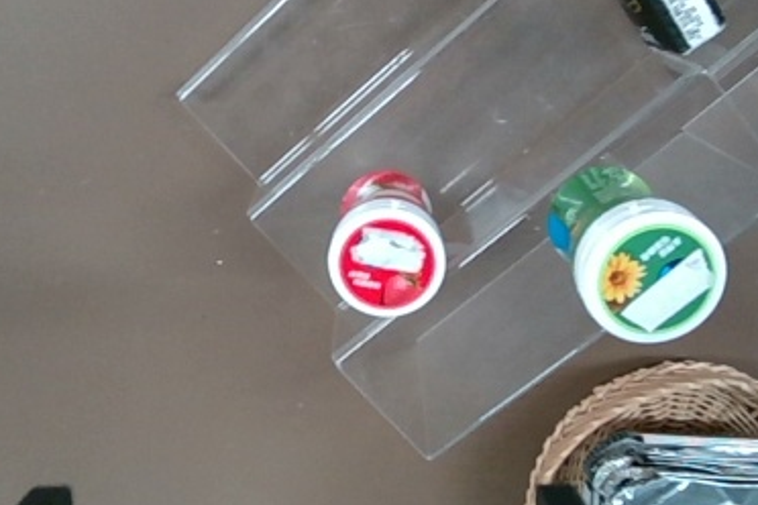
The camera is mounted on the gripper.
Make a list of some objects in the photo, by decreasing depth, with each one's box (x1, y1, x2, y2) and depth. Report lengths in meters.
1. white round object: [328, 195, 446, 318], 0.365 m
2. white round object: [575, 198, 727, 344], 0.297 m

